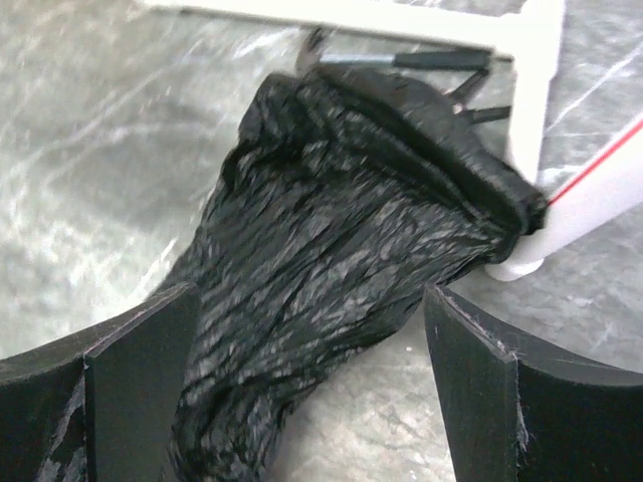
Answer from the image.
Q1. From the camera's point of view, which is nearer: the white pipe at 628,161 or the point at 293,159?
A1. the white pipe at 628,161

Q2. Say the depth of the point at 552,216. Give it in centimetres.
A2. 21.0 centimetres

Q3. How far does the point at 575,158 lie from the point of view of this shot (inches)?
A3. 13.9 inches

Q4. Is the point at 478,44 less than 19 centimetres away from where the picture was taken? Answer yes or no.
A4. no

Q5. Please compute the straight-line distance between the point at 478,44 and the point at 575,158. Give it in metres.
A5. 0.125 metres

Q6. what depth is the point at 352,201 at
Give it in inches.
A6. 11.1 inches

